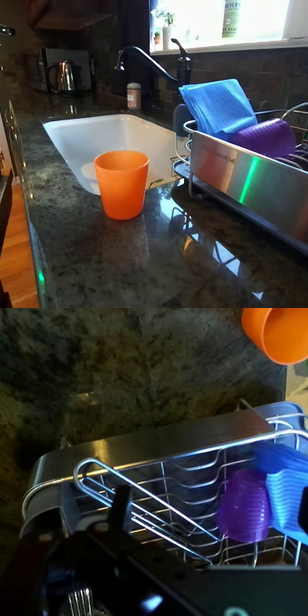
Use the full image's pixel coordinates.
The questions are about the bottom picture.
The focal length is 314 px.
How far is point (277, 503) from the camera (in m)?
0.41
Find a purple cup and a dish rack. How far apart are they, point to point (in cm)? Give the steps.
Purple cup: pixel (245, 507), depth ≈ 42.3 cm
Dish rack: pixel (153, 443), depth ≈ 36.7 cm
Difference across the image ≈ 14.8 cm
Depth difference = 42.3 - 36.7 = 5.6 cm
Total distance = sqrt(difference across the image^2 + depth difference^2) = sqrt(14.8^2 + 5.6^2) = 15.8 cm
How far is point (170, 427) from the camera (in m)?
0.39
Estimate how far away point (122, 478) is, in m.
0.34
